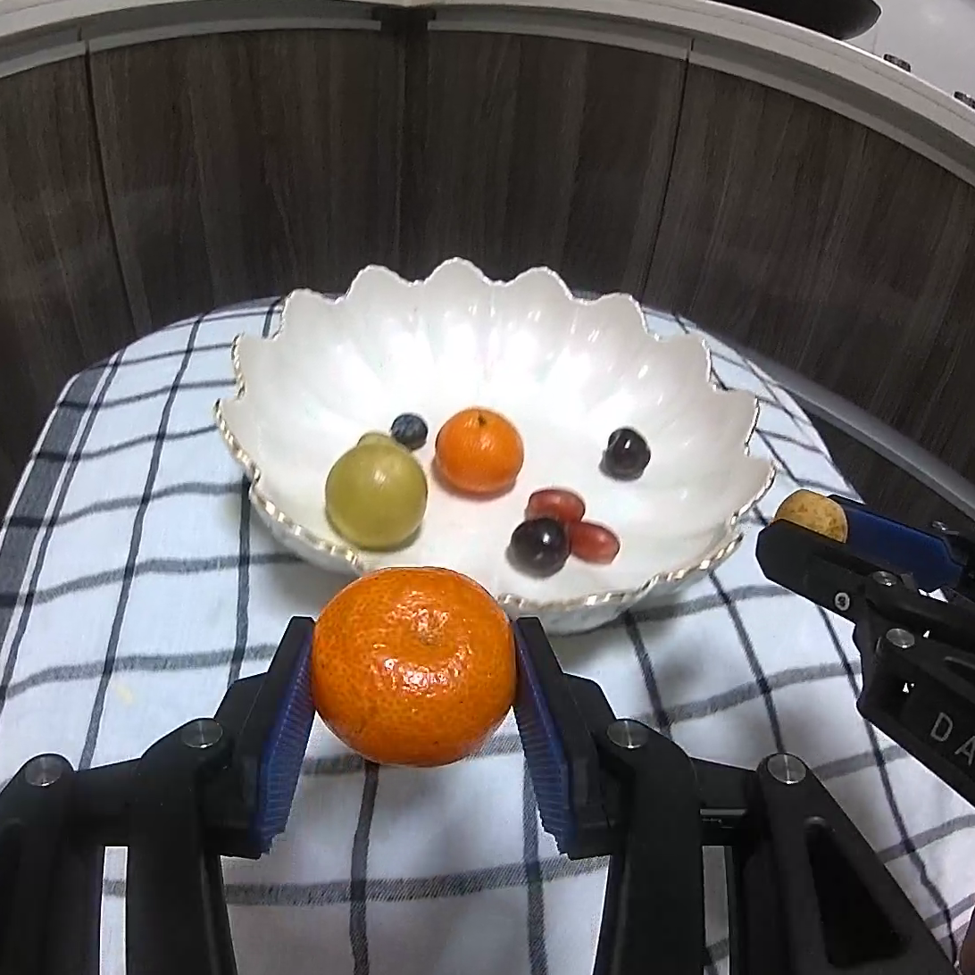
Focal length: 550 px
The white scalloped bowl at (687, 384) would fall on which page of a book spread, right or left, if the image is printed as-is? Right.
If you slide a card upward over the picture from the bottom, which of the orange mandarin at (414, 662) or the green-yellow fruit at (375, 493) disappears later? The green-yellow fruit.
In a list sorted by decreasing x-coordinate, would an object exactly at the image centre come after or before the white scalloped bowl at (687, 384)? After.
